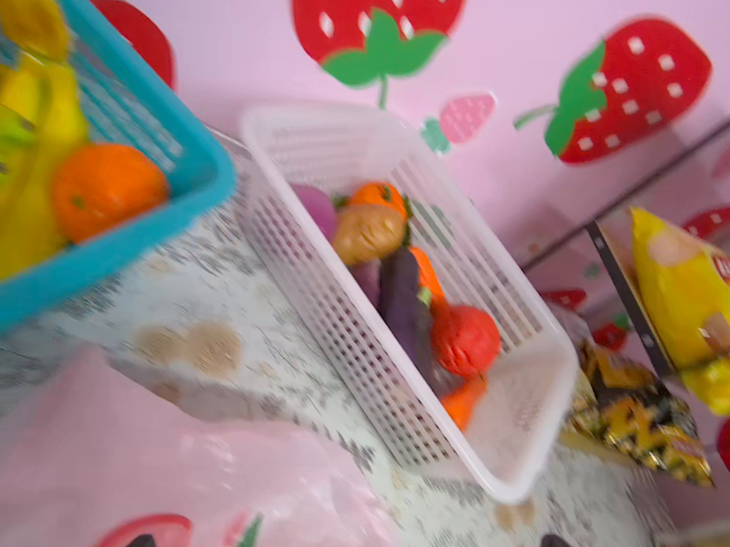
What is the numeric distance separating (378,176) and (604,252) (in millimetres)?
283

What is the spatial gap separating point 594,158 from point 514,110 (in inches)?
6.06

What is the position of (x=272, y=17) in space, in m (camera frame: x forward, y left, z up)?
(0.425, 0.092, 0.230)

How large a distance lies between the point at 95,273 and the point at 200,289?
0.495ft

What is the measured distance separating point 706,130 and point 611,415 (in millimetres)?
377

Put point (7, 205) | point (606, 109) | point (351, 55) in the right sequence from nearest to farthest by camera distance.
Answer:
point (7, 205) < point (351, 55) < point (606, 109)

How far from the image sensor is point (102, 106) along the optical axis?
291 mm

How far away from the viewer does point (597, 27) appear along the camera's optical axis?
47.1 centimetres

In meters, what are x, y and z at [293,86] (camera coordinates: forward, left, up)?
(0.473, 0.081, 0.190)

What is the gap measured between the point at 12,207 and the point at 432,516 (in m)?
0.384

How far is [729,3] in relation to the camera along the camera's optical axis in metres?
0.470

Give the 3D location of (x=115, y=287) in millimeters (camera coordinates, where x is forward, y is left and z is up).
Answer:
(296, 186, -11)

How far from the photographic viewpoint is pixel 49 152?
268mm

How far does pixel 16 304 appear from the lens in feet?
0.527

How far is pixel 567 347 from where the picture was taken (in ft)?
1.482

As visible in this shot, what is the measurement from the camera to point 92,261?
18.9 cm

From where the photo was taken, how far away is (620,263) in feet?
1.568

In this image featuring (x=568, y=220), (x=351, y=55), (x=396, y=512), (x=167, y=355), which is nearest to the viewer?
(x=167, y=355)

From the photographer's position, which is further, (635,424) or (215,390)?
(635,424)

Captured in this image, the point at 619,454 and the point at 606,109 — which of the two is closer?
the point at 606,109

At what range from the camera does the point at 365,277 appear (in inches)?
16.09

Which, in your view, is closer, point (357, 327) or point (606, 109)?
point (357, 327)

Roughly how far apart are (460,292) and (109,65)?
1.294 feet
